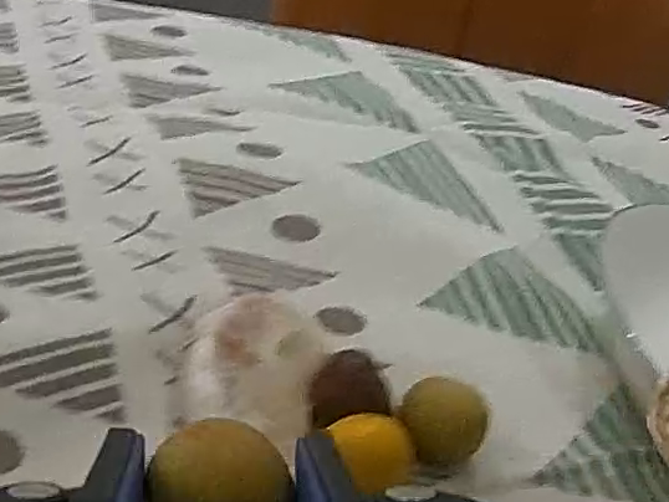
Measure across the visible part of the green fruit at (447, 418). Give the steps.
Actual size ≈ 2.9 cm
Endpoints: (426, 376), (468, 461)
Size in pixels = √((468 − 426)² + (461 − 376)²) = 95 px
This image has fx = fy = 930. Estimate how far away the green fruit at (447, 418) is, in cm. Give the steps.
Distance = focal length × actual size / size in pixels = 930 × 2.9 / 95 = 28.4 cm
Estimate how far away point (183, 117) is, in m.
0.410
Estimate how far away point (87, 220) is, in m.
0.327
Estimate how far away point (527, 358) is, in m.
0.326
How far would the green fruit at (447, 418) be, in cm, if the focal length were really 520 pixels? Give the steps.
Distance = focal length × actual size / size in pixels = 520 × 2.9 / 95 = 15.9 cm
